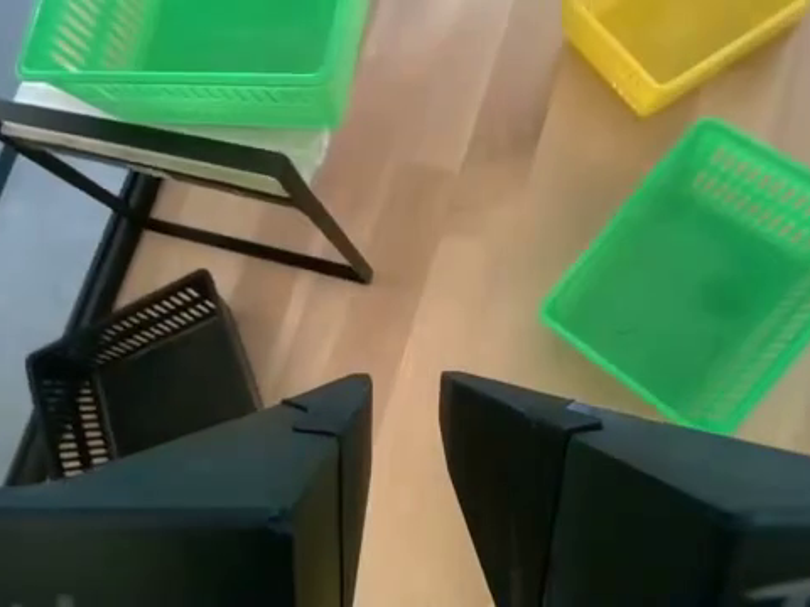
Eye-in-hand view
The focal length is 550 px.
Please estimate the fingertips' distance from the yellow basket located at (658,44).
Answer: 41.3 centimeters
Please estimate the fingertips' distance from the green basket located at (723,268).
Answer: 34.5 centimeters
Please estimate the fingertips' distance from the black basket located at (140,380).
Answer: 38.2 centimeters
